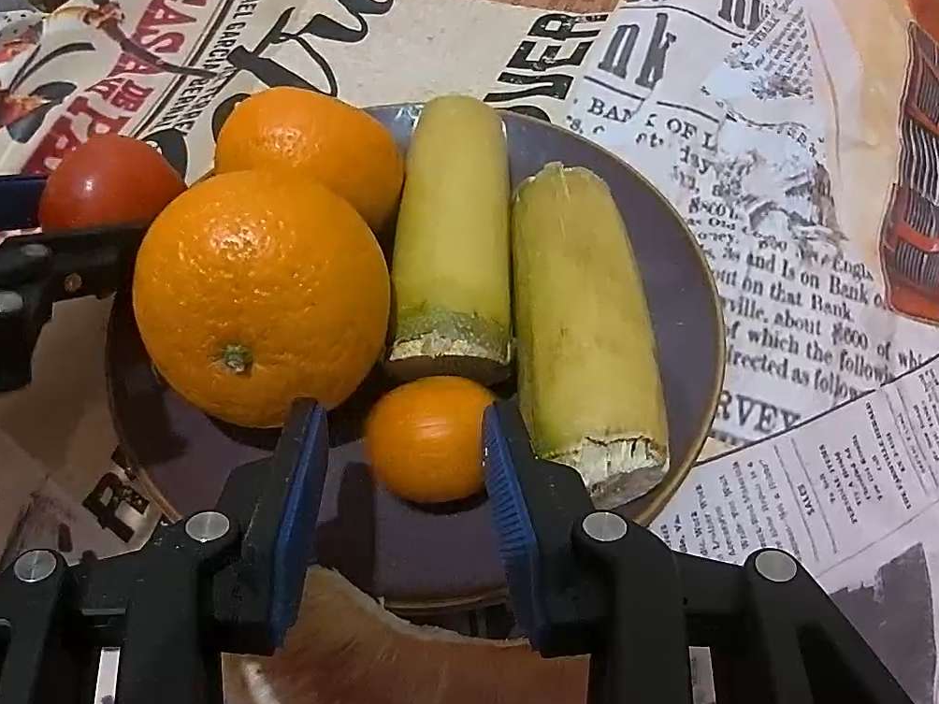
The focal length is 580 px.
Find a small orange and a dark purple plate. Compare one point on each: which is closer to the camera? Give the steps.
Small orange: pixel (431, 440), depth: about 12.3 cm
Dark purple plate: pixel (693, 258), depth: about 17.2 cm
Comparison: 12.3 < 17.2
Answer: small orange
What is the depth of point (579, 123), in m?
0.24
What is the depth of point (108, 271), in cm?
13.6
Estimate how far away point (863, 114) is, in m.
0.20
